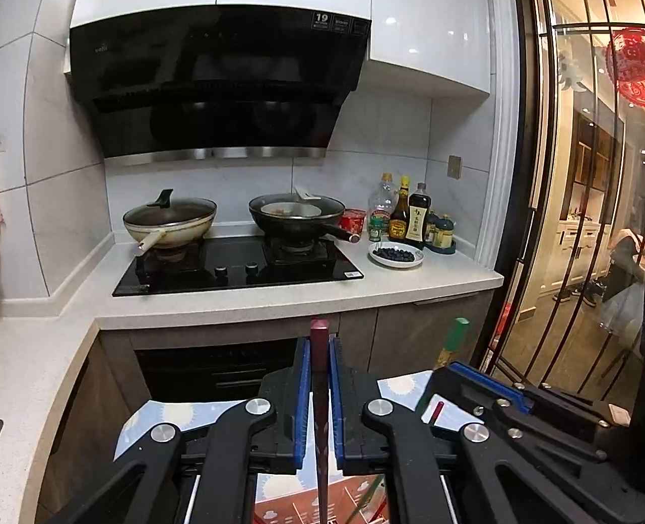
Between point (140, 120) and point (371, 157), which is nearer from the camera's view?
point (140, 120)

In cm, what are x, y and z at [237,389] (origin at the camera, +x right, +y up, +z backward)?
(-25.8, -38.7, -86.0)

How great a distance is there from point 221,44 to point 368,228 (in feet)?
3.01

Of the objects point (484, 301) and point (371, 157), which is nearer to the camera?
point (484, 301)

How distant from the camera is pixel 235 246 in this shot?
110.6cm

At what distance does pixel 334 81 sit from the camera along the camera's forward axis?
0.83 m

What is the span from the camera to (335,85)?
84.7cm

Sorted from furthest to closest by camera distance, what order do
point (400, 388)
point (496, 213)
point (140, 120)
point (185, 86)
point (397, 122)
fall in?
1. point (397, 122)
2. point (496, 213)
3. point (140, 120)
4. point (185, 86)
5. point (400, 388)

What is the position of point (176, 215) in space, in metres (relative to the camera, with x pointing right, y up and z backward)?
(-0.439, 0.142, -0.856)

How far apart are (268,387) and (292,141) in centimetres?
114.0

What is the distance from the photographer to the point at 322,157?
3.966ft

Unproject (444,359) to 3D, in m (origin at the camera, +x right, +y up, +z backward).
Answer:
(0.072, -0.058, -0.168)

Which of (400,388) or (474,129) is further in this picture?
(474,129)

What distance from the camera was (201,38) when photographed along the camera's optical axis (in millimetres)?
631

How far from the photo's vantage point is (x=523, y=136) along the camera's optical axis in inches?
33.48

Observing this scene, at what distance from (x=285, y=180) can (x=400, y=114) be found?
0.61 meters

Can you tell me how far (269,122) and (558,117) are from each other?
1.02 m

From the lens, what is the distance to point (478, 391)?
0.459 ft

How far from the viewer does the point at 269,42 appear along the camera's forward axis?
2.278 ft

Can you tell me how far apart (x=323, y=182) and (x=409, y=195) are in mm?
365

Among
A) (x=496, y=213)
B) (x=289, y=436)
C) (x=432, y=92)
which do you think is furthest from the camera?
(x=432, y=92)

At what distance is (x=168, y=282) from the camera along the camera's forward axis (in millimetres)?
828

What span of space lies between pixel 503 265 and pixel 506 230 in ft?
0.45
